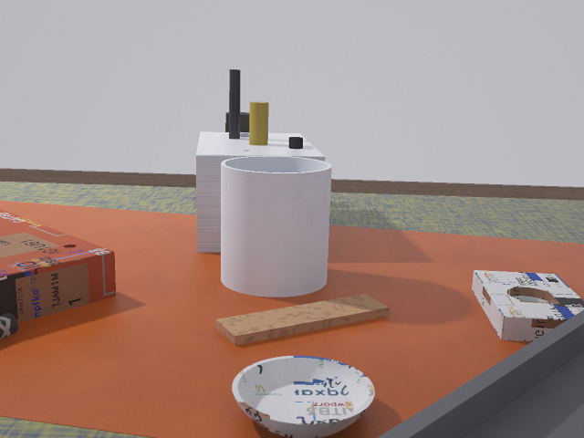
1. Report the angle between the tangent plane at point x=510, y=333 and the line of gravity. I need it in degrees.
0
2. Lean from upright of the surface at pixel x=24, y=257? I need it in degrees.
90
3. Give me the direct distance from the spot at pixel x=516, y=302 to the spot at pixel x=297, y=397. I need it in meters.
0.145
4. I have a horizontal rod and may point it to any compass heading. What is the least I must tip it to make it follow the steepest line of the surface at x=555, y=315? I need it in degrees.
2
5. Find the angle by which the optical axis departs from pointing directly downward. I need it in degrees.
76
